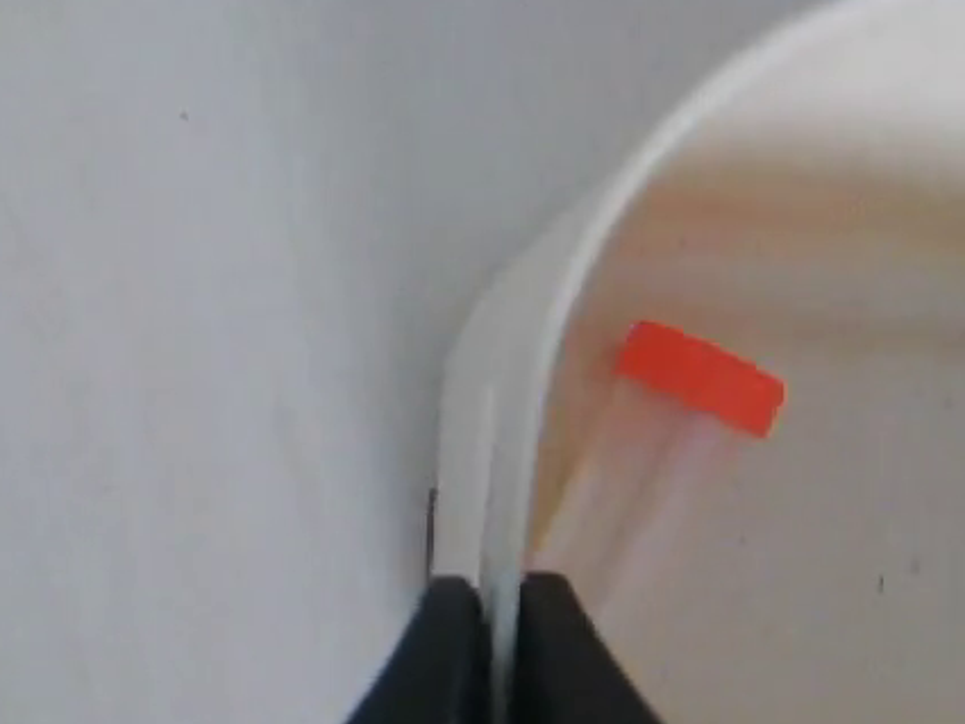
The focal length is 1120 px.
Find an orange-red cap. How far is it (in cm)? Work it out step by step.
Pixel: (666, 359)
Edge pixels: (628, 340), (777, 412)
Apparent span = √((777 - 628)² + (412 - 340)²) = 165 px
Actual span ≈ 3.3 cm
Distance = focal length · actual span / apparent span = 1120 · 3.3 / 165 = 22.4 cm
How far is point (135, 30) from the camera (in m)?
0.233
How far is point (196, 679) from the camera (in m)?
0.237
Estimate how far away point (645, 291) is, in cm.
22.1
